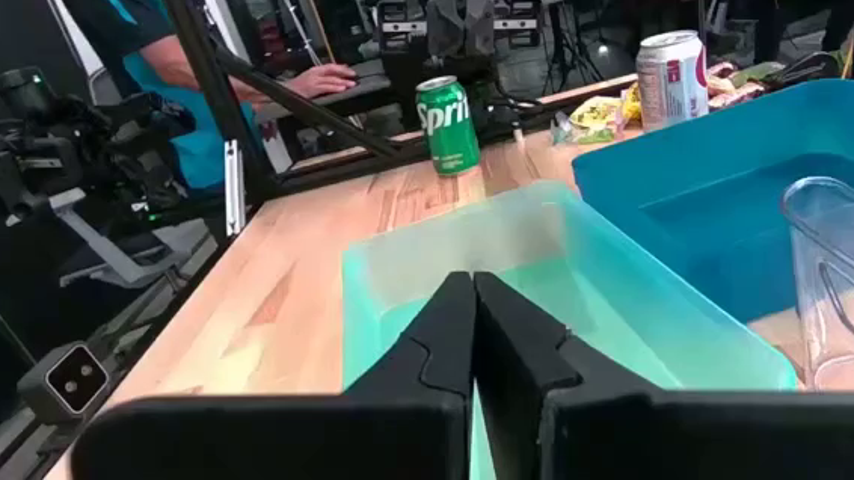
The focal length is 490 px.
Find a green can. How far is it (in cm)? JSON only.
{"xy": [442, 100], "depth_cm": 61.0}
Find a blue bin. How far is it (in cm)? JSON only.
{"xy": [687, 184], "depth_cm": 45.4}
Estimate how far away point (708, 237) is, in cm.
39.2
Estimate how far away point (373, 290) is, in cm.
40.8
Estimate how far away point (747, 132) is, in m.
0.446
